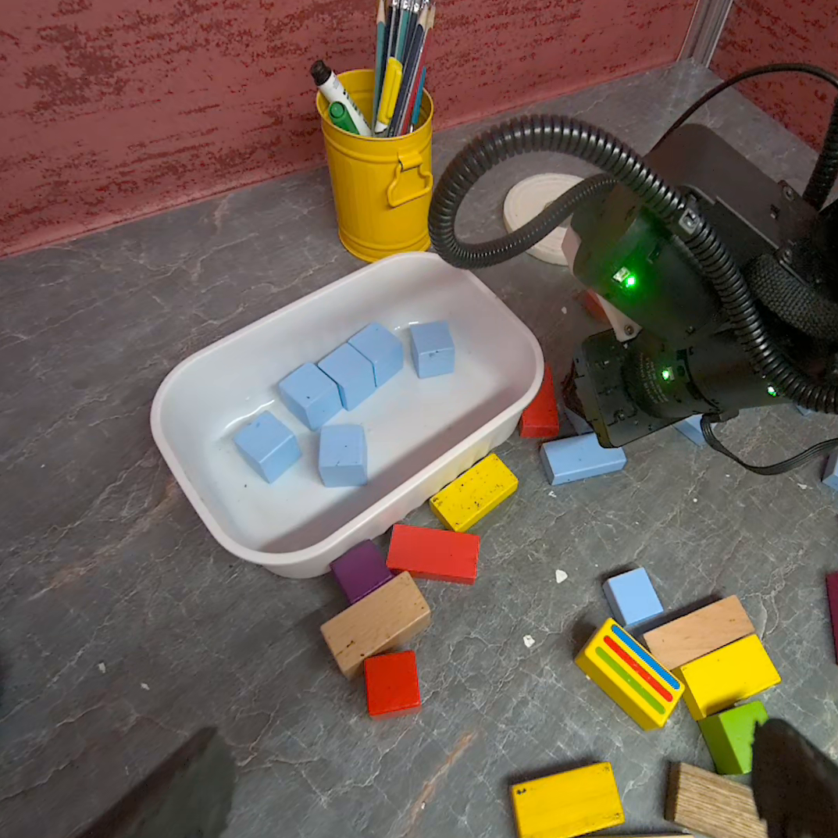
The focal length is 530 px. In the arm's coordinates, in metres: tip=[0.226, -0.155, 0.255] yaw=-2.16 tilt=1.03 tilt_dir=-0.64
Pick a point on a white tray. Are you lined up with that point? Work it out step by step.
White tray: at (170, 407)
Spot straight below the gripper: (452, 785)
Offset right in the image ≈ -0.190 m
Offset up in the image ≈ 0.193 m
Image right, in the arm's axes = (cos(yaw), sin(yaw)) = (cos(-2.16), sin(-2.16)) = (-0.556, -0.831)
Image up, in the arm's axes = (-sin(yaw), cos(yaw)) = (0.831, -0.556)
Move = offset right * image right + offset up * image up = -0.190 * (-0.556, -0.831) + 0.193 * (0.831, -0.556) = (0.266, 0.051) m
Goal = tip + move = (0.226, -0.155) + (0.266, 0.051) = (0.492, -0.104) m
Length of the move = sqrt(0.266^2 + 0.051^2) = 0.271 m
Lined up (within 0.02 m)? 0.271 >= 0.02, so no
